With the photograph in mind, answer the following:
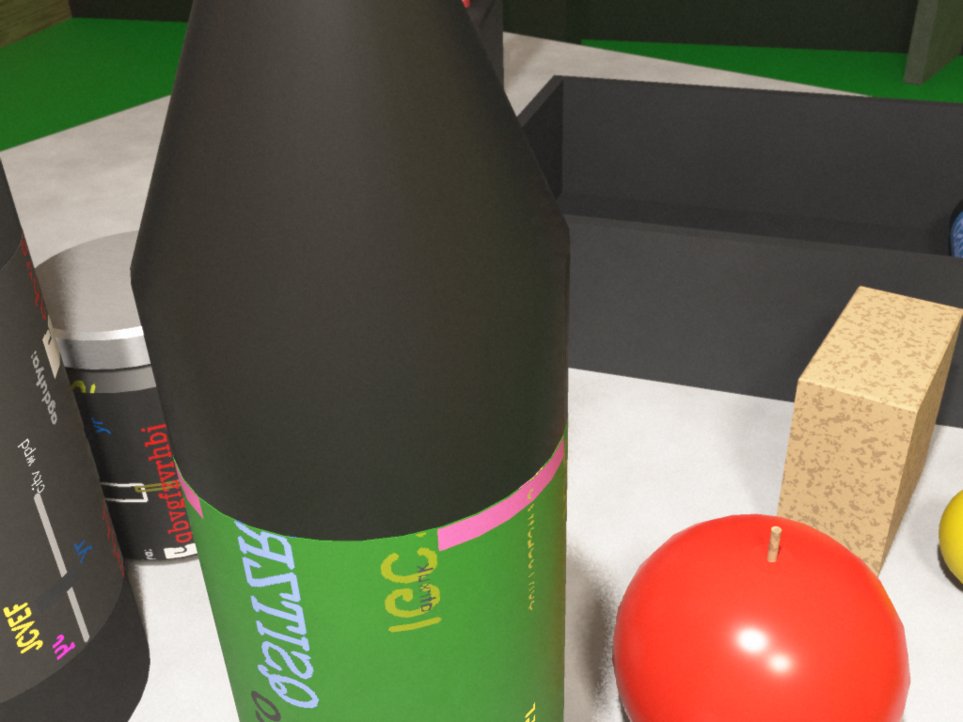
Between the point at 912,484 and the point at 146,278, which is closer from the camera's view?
the point at 146,278

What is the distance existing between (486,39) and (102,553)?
489mm

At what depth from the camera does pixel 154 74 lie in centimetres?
302.1

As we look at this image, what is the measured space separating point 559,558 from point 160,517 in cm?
20.6

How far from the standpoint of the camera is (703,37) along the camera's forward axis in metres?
3.077

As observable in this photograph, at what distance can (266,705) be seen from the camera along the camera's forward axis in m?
0.199

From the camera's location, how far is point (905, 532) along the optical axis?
379 millimetres

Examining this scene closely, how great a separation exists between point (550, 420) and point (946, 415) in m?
0.313

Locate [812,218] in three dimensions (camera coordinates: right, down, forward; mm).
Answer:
(195, -84, 602)

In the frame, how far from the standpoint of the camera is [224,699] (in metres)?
0.325

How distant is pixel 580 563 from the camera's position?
37.1cm

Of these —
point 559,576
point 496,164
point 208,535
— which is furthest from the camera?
point 559,576

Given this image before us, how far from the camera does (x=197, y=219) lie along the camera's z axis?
15.0 cm

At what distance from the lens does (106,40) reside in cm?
335.9

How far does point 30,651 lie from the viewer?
0.909 ft

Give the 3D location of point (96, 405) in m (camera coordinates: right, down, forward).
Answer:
(-0.127, 0.015, 0.335)

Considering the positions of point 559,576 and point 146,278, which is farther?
point 559,576

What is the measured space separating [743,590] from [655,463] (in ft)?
0.525

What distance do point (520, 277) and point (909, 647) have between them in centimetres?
24.6

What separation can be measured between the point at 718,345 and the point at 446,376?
314 millimetres

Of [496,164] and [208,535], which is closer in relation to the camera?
[496,164]

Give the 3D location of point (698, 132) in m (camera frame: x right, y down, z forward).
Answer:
(0.127, -0.134, 0.598)

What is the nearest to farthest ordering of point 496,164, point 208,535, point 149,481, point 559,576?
point 496,164 → point 208,535 → point 559,576 → point 149,481
